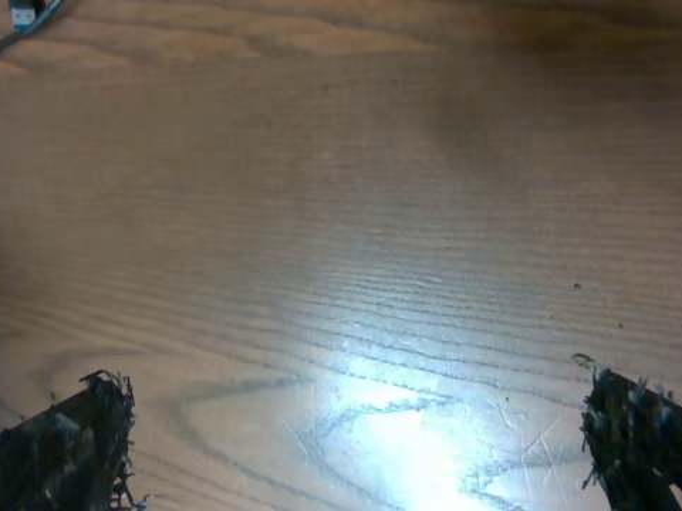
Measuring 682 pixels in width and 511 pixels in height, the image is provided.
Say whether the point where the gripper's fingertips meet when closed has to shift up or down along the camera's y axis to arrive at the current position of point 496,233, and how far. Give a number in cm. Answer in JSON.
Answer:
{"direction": "up", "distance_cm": 4.5}

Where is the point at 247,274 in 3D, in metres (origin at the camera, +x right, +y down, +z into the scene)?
(-0.055, 0.011, 0.273)

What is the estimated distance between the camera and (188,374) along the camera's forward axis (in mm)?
294

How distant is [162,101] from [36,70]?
10.2 cm

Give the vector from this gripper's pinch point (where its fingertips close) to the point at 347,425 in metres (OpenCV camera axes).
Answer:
(0.003, 0.063, 0.169)

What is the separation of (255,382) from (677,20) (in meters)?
0.279

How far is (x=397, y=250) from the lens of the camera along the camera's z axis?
24.4 centimetres

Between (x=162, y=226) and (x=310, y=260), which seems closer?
(x=310, y=260)

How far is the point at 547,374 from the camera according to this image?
227 millimetres

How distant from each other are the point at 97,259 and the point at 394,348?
0.204m

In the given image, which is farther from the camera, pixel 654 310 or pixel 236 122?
pixel 236 122

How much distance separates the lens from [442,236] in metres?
0.235

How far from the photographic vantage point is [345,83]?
0.242m

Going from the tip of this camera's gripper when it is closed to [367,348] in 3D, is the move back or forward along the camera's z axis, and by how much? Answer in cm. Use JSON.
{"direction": "forward", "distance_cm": 16.0}

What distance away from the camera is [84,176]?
30.1 cm

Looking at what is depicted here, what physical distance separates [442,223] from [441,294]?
0.121 ft

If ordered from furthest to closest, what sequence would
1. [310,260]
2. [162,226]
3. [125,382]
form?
[125,382] > [162,226] > [310,260]

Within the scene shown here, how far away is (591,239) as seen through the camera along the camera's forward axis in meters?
0.214

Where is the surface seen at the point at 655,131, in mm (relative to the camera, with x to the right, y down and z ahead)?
(140, -55, 201)

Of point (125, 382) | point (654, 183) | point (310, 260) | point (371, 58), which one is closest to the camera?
point (654, 183)

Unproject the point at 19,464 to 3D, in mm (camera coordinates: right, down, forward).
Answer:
(-46, 30, 67)

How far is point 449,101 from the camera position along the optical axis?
22.7 centimetres

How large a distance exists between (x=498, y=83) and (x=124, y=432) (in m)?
0.209

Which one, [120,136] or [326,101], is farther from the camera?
[120,136]

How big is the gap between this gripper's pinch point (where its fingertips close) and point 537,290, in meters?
0.161

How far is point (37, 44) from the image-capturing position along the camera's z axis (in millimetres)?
301

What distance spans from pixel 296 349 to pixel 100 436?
184mm
